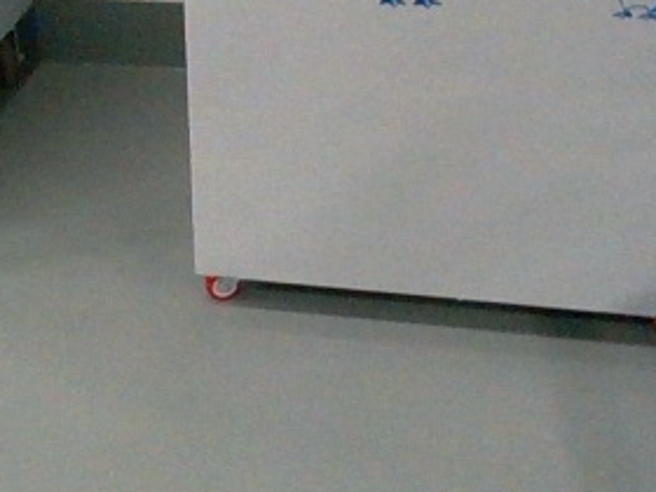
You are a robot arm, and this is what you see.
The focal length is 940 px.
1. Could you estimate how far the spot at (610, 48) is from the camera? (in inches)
27.8in
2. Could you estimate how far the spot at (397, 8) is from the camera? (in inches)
27.8in
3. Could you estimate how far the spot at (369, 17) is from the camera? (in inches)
28.0in
